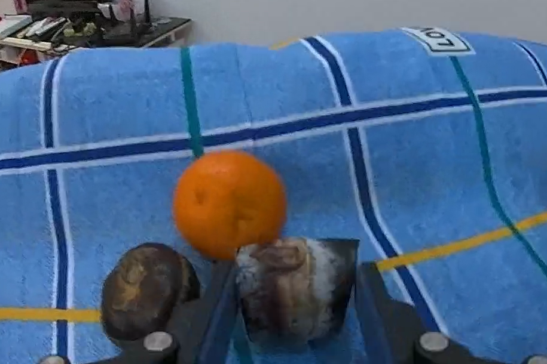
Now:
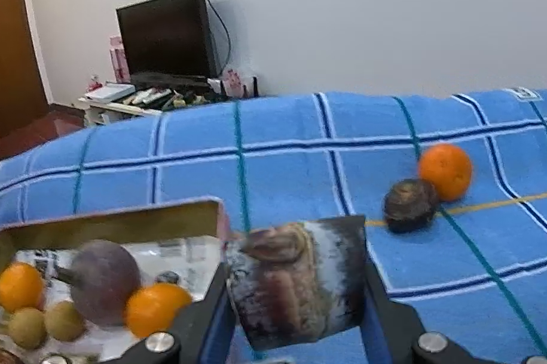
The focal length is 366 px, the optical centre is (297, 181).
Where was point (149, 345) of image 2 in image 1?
on the gripper
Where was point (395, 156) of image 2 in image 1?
[152, 176]
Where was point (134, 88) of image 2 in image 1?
[30, 19]
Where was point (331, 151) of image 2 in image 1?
[48, 171]
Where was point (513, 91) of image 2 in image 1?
[422, 34]
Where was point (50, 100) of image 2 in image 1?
out of view
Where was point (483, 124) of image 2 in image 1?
[344, 103]
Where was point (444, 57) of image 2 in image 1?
out of view
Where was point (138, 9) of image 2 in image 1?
out of view
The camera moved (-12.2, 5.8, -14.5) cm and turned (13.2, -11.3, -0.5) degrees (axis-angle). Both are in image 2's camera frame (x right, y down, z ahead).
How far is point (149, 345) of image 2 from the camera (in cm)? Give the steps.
In image 1: it moves with the camera, so can't triangulate
Depth ≈ 7.5 cm
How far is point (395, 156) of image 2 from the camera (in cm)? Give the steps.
In image 1: (152, 176)
Lens distortion: too large to triangulate
Depth ≈ 31.4 cm
